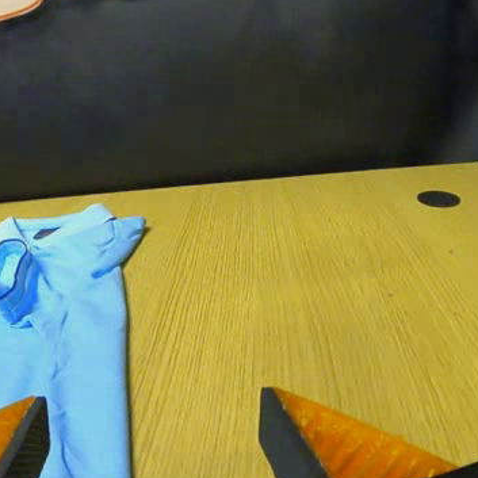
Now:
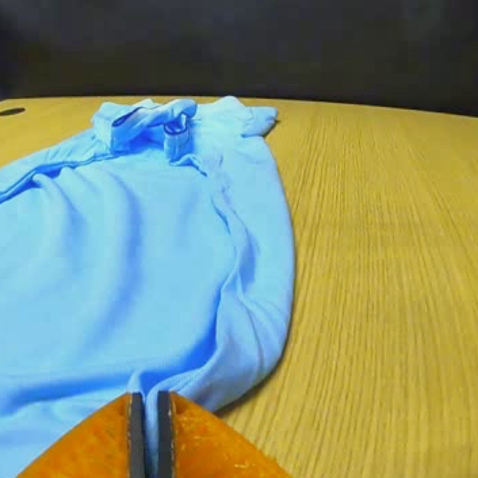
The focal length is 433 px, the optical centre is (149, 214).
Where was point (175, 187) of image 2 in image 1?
[11, 365]
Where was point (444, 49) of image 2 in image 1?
[336, 99]
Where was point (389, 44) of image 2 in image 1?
[271, 105]
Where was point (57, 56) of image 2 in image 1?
out of view
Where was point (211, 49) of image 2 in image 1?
[75, 141]
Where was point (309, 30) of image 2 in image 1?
[178, 105]
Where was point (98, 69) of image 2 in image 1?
out of view
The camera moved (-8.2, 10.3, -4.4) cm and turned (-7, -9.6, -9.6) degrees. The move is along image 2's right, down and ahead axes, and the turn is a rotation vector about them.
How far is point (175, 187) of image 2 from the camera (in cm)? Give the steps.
Same point in image 1: (11, 365)
Lens distortion: too large to triangulate
Depth by eye: about 36.2 cm
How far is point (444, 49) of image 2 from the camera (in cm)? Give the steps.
Same point in image 1: (336, 99)
Lens distortion: too large to triangulate
Depth by eye: about 53.2 cm
